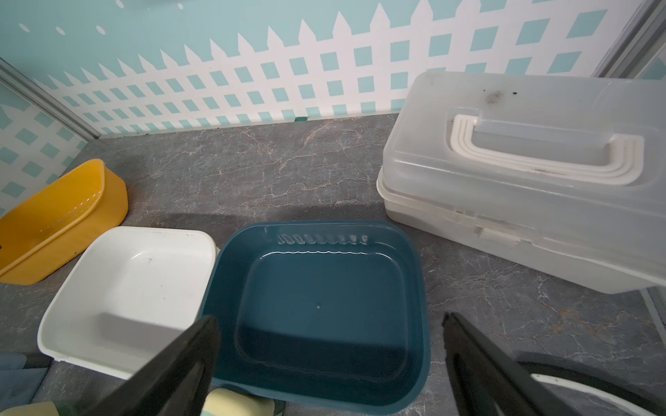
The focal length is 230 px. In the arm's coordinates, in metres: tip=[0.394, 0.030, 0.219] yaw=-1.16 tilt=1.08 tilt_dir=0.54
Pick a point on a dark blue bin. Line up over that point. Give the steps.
Dark blue bin: pixel (315, 296)
Where the gripper would land: (369, 360)
Offset right in the picture ≈ -0.065 m
Offset up in the picture ≈ 0.066 m
Picture right, in the arm's axes = (cos(yaw), sin(yaw)) = (cos(-1.16), sin(-1.16)) = (0.399, -0.917)
Picture up, in the arm's axes = (-sin(yaw), cos(yaw)) = (0.917, 0.399)
Move = offset right × picture right + offset up × picture up = -0.065 × (0.399, -0.917) + 0.066 × (0.917, 0.399) = (0.035, 0.086) m
New position = tip + move = (0.394, 0.030) + (0.035, 0.086) = (0.429, 0.116) m
Distance to move = √(0.035² + 0.086²) = 0.093 m
Lined up already (within 0.02 m)? 0.093 ≥ 0.02, so no
